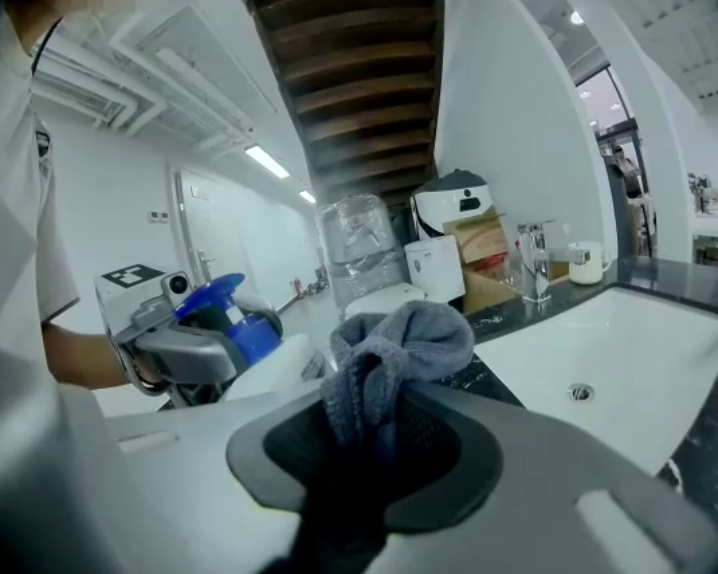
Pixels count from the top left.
**Question:** Report the depth value at point 248,272. (Unit: meters)
**Answer:** ~2.54 meters

**Question:** How far away from the viewer does the bunched grey-blue cloth at 392,357 sit? (Unit: meters)
**Answer:** ~0.08 meters

**Question:** Can you tell how far point 303,294 is from the camera? (Unit: meters)
**Answer:** ~4.35 meters

**Question:** Given point 365,411 and point 350,106, return the one farther from the camera.
**Answer:** Point 350,106

**Question:** I need to know if point 467,246 is closer than 0.5 meters to the camera.
**Answer:** Nope

**Question:** How far from the camera would you say point 320,271 is? (Unit: meters)
**Answer:** ~5.37 meters

**Question:** distance from camera to point 290,166? (Unit: meters)
**Answer:** ~3.12 meters

